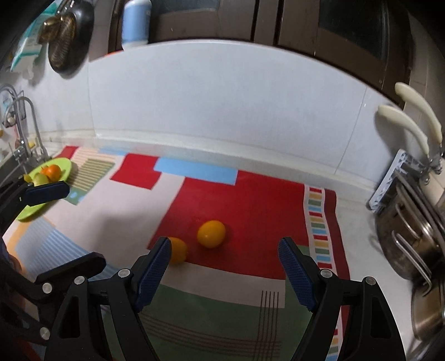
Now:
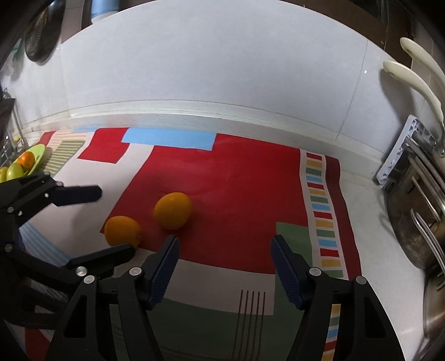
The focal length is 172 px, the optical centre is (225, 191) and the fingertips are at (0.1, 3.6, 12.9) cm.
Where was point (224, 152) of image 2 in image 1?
[245, 187]
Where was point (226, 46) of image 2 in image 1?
[248, 94]
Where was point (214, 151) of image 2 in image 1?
[237, 185]
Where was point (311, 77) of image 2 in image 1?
[316, 122]
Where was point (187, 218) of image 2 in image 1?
[222, 239]
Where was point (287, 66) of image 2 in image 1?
[297, 113]
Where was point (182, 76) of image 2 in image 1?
[209, 117]
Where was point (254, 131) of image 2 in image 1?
[267, 169]
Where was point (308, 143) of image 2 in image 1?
[311, 179]
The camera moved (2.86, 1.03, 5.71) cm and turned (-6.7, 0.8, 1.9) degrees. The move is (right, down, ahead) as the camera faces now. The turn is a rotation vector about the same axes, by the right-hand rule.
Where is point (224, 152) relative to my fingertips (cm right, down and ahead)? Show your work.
Match in image 1: (245, 187)
Lens distortion: small
With the camera's turn undone = (245, 187) rotated by (6.7, -0.8, -1.9) degrees = (242, 166)
Shift in x = 242 − 224 = 18 px
Pixels from centre = 242 − 225 = 17 px
Depth = (focal length × move right − pixels from centre × move ahead) / shift = (172 × 2.86 − 17 × 5.71) / 18 = (491.92 − 97.07) / 18 = 394.85 / 18 = 21.9 cm
Right of the camera = (x − centre x) × depth / focal length = (224 − 225) × 21.9 / 172 = -0.1 cm
Down from the camera = (y − centre y) × depth / focal length = (152 − 191) × 21.9 / 172 = -5.0 cm
Offset = (right, down, depth) − fingertips = (-0.1, -5.0, 21.9) − (0.1, 3.6, 12.9) = (-0.2, -8.6, 9.0) cm
Would the fingertips close on that exact spot? no
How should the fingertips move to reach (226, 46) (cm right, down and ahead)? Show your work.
Match in image 1: (248, 94)
Lens distortion: too large to triangulate
Estimated depth ≈ 17.3 cm
Right of the camera ≈ 0.2 cm
Down from the camera ≈ -19.9 cm
Offset = (right, down, depth) − fingertips = (0.2, -19.9, 17.3) − (0.1, 3.6, 12.9) = (0.1, -23.5, 4.4) cm
Would the fingertips close on that exact spot? no
